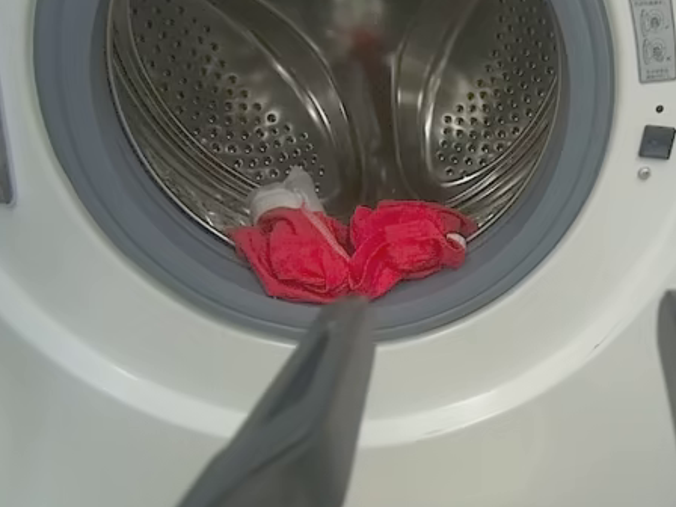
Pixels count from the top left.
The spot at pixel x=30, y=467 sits 535 mm from the camera.
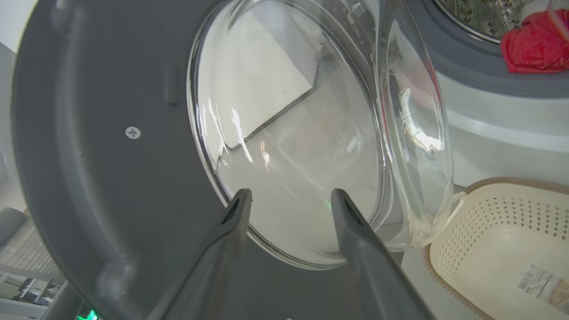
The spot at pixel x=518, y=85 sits 274 mm from the camera.
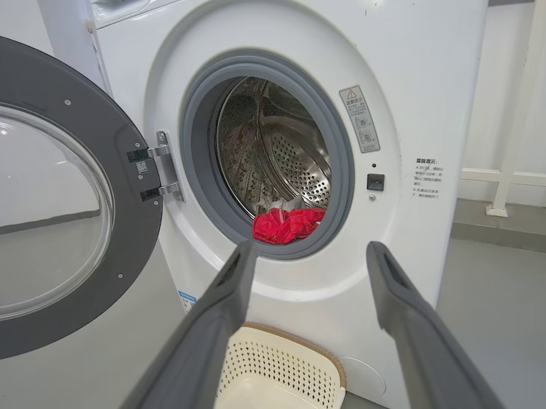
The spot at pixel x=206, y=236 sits 577 mm from the camera.
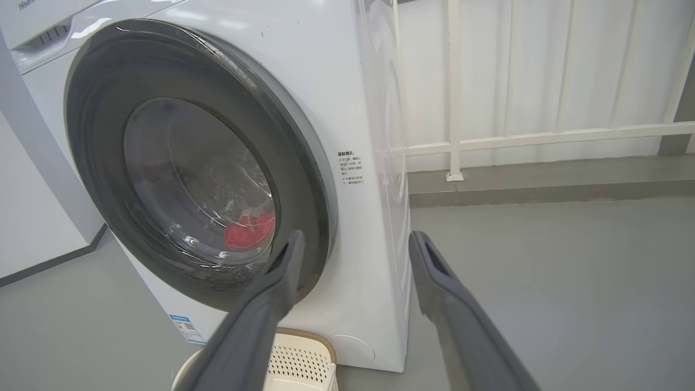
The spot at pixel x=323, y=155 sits 332 mm from the camera.
